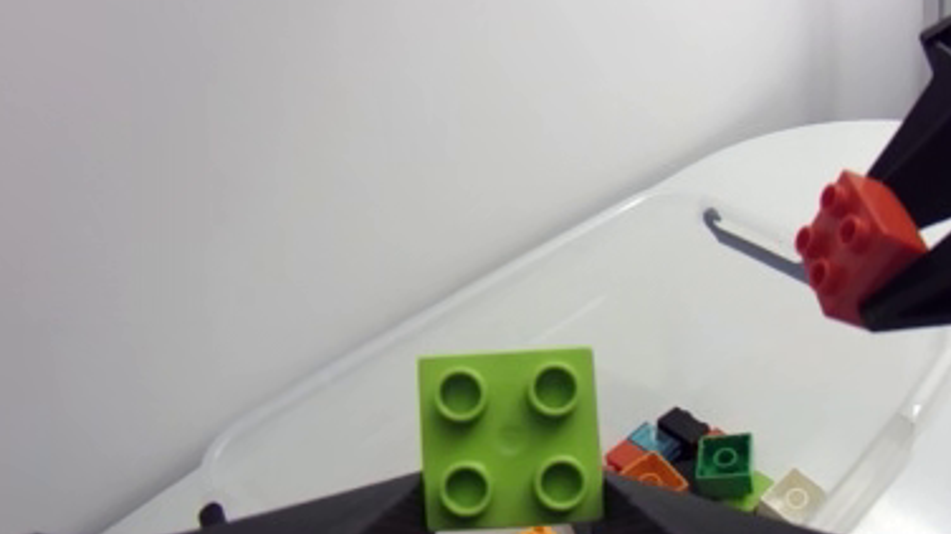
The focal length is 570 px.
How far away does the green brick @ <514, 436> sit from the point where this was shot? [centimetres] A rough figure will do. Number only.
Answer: 10
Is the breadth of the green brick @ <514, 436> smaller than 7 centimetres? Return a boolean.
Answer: True
